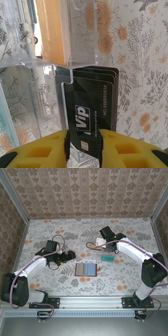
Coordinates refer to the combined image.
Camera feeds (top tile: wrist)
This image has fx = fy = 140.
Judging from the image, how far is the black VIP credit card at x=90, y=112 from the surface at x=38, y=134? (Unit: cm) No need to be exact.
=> 14 cm
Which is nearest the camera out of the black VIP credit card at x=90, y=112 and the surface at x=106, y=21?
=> the black VIP credit card at x=90, y=112
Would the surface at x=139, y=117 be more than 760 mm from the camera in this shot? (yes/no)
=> no
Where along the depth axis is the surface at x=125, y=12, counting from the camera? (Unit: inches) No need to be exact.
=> 9 in
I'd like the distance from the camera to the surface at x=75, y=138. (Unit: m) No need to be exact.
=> 0.13 m
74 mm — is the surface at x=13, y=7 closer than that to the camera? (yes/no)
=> no
